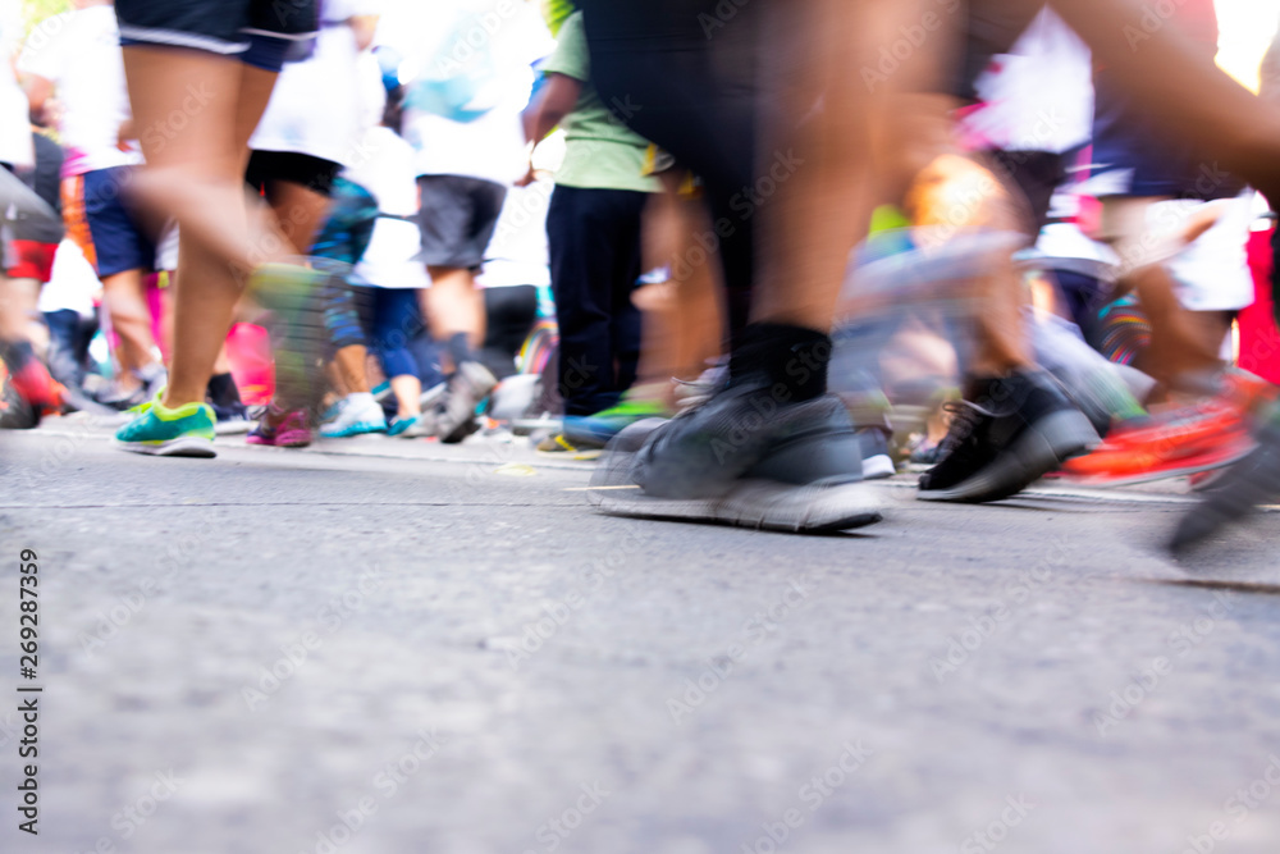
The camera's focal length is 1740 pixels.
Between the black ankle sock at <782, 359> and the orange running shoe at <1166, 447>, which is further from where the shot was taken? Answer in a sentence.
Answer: For the orange running shoe at <1166, 447> versus the black ankle sock at <782, 359>, the deeper object is the orange running shoe.
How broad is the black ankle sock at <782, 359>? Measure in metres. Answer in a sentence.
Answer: The breadth of the black ankle sock at <782, 359> is about 0.08 m.
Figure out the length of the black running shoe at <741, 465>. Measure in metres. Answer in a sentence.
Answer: The longest visible dimension of the black running shoe at <741, 465> is 0.30 m.
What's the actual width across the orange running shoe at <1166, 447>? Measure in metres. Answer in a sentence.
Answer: Measured across, the orange running shoe at <1166, 447> comes to 0.09 m.
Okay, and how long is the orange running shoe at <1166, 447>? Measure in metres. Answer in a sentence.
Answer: Tip to tip, the orange running shoe at <1166, 447> measures about 0.27 m.
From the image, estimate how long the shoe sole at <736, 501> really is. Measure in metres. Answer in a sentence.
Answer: The longest visible dimension of the shoe sole at <736, 501> is 0.33 m.
